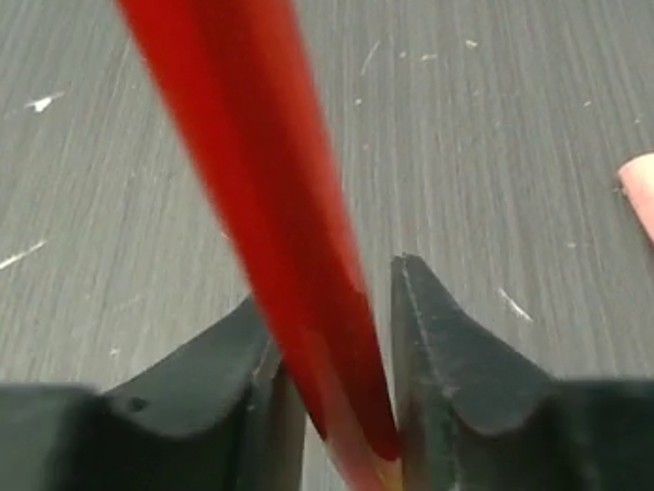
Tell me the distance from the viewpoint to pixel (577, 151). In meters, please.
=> 0.457m.
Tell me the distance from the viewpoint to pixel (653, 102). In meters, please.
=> 0.489m.
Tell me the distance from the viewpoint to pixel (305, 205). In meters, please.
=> 0.071m.
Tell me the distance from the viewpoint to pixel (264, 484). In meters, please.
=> 0.096m.
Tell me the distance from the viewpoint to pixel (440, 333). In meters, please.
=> 0.100m.
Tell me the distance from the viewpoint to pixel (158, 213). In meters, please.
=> 0.402m.
